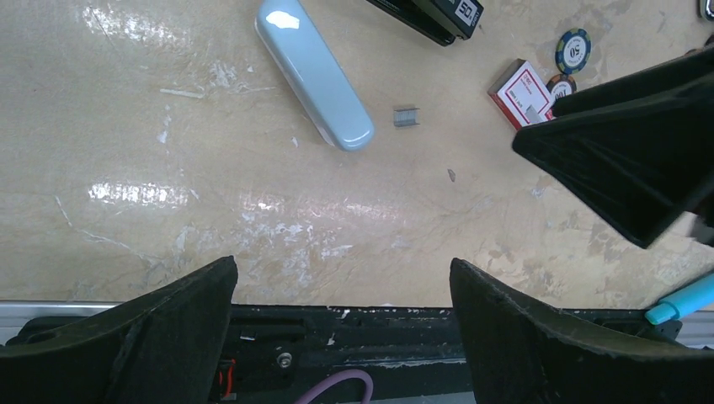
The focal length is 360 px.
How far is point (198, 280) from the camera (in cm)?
11.3
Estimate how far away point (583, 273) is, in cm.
45.4
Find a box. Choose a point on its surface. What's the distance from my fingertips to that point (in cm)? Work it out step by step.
Where the fingertips would meet: at (343, 264), depth: about 14.8 cm
Box: at (519, 93), depth: about 31.0 cm
Ahead = object depth - fingertip depth = 31.0 - 14.8 = 16.2 cm
Right of the fingertips: about 14.3 cm
Down from the fingertips: about -12.1 cm
Total distance = sqrt(ahead^2 + right^2 + down^2) = sqrt(16.2^2 + 14.3^2 + (-12.1)^2) = 24.8 cm
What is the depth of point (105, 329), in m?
0.076
